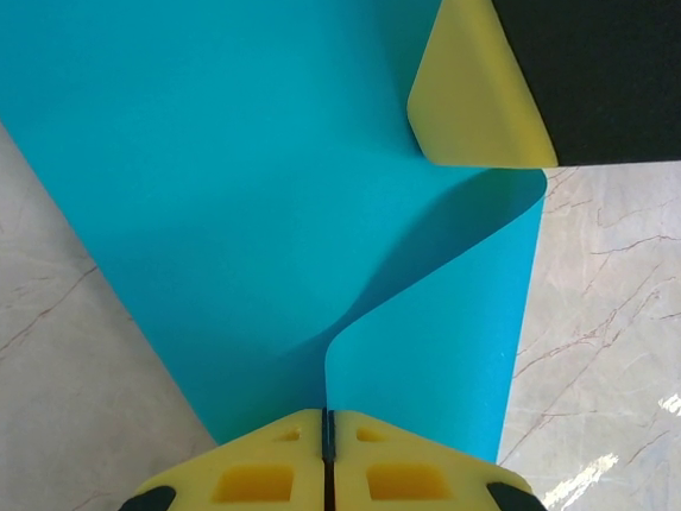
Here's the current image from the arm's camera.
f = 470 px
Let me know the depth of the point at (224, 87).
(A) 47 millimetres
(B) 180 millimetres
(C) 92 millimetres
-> (C)
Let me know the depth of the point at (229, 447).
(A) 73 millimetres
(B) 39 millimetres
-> (A)
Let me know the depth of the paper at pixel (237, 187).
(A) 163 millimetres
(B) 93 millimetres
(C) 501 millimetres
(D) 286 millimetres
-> (B)
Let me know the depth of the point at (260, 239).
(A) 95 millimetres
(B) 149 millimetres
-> (A)
